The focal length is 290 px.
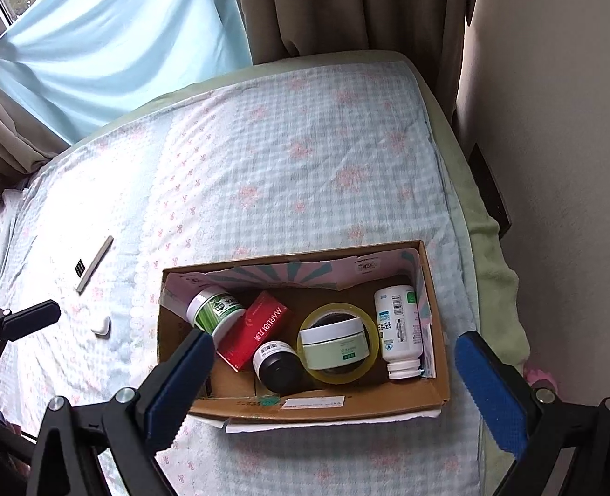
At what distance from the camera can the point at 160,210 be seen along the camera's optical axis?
0.51 meters

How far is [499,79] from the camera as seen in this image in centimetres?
43.0

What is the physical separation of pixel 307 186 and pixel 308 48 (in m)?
0.47

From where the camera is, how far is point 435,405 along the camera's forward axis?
0.21 m

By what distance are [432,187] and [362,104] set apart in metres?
0.23

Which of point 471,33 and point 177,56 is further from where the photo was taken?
point 177,56

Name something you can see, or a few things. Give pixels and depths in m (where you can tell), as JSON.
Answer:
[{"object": "red carton", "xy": [257, 330], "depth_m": 0.339}, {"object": "black-capped bottle", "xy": [276, 365], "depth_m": 0.303}, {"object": "green-label jar", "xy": [215, 307], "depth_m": 0.335}, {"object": "bed", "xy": [285, 176], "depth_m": 0.463}, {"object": "tape roll", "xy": [337, 377], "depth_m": 0.297}, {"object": "wall", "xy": [588, 167]}]

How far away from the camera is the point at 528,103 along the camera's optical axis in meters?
0.36

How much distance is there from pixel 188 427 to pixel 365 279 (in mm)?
343

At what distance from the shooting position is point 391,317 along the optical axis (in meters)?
0.30

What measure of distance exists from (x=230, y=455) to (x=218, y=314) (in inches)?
8.23

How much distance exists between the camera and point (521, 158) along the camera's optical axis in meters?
0.43

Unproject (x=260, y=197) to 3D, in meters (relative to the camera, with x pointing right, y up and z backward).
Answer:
(-0.074, 0.081, -0.459)

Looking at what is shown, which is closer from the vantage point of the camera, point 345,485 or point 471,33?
point 345,485

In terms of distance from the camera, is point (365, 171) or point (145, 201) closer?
point (365, 171)

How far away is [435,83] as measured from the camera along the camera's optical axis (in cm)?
62.2

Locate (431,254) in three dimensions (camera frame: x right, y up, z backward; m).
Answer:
(0.170, -0.008, -0.360)

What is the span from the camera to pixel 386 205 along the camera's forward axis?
40.8 cm
